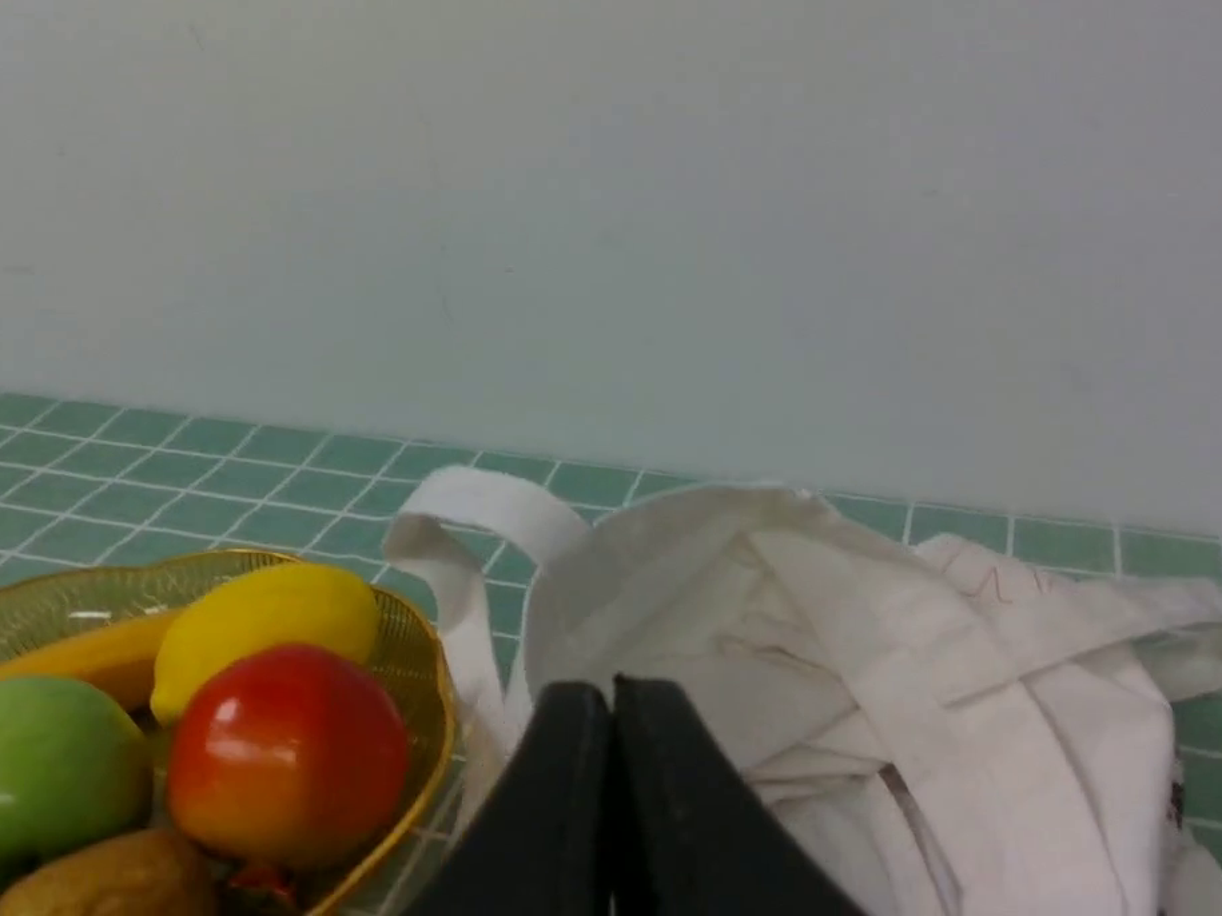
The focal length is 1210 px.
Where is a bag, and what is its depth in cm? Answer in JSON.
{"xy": [936, 687], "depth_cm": 43.9}
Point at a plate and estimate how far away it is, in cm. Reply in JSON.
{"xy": [51, 606], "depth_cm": 52.2}
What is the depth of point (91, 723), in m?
0.391
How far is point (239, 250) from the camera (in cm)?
70.8
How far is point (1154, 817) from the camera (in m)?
0.392
